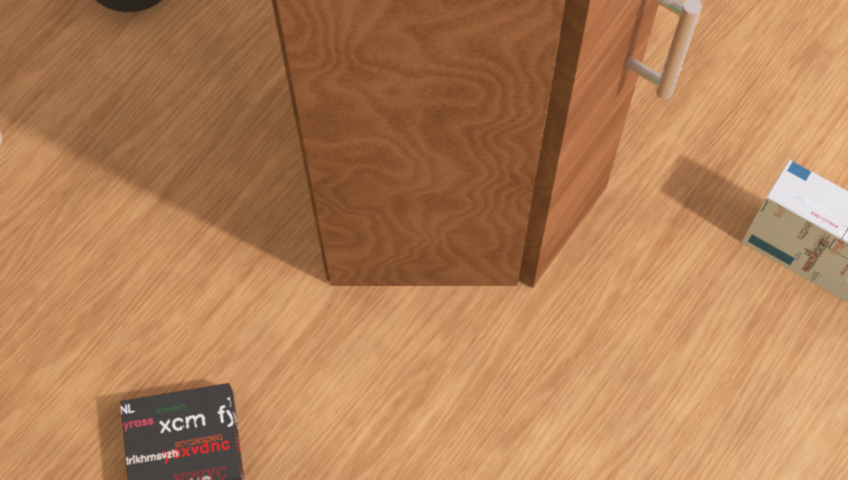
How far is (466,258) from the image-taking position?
3.534ft

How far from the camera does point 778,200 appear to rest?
41.74 inches

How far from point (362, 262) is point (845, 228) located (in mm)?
369

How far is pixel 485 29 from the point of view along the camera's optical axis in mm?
759

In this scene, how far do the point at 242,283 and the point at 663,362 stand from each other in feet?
1.133

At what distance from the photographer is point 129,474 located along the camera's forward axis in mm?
1050

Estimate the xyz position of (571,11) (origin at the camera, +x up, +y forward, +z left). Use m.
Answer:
(0.122, 0.746, -0.079)

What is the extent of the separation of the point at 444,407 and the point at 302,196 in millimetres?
217

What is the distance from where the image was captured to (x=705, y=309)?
3.693 feet

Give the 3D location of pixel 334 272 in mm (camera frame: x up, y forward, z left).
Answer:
(-26, 1106, 71)

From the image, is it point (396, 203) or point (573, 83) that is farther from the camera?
point (396, 203)

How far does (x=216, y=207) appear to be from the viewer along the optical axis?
1.161 meters

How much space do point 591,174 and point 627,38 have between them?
7.82 inches

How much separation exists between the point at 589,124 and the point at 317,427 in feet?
1.107

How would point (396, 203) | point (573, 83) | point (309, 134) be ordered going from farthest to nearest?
1. point (396, 203)
2. point (309, 134)
3. point (573, 83)

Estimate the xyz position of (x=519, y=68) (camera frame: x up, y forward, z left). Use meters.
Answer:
(0.098, 0.800, -0.055)

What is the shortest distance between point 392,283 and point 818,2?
460 mm

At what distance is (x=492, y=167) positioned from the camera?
0.924 metres

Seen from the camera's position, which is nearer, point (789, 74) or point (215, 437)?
point (215, 437)

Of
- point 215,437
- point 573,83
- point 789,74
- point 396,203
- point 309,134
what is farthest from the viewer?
point 789,74

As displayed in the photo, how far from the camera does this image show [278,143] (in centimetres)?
118.3

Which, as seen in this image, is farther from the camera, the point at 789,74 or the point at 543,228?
the point at 789,74

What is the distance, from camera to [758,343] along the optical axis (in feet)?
3.657
